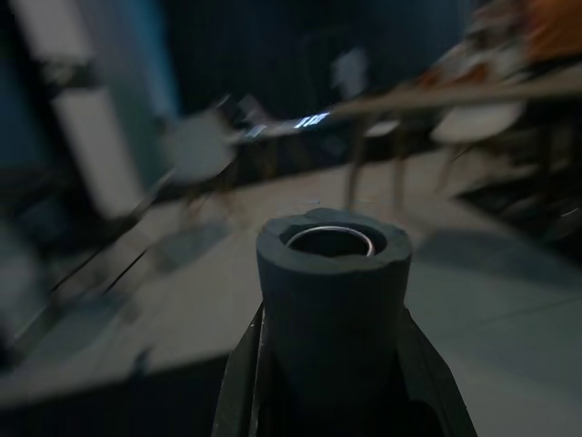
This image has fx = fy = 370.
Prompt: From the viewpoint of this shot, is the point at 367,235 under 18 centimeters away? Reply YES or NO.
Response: YES

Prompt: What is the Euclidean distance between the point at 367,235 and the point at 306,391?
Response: 3.4 centimeters

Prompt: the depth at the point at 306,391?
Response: 7.3 centimeters

